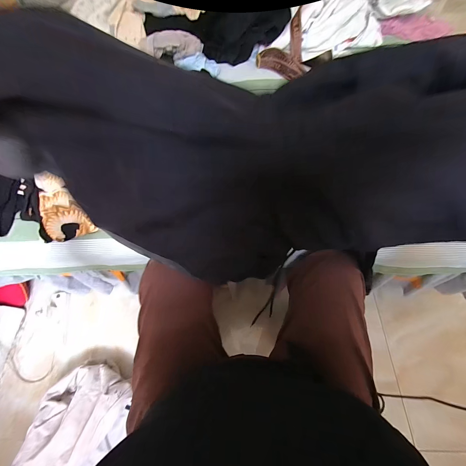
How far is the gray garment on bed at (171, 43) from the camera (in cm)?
71.4
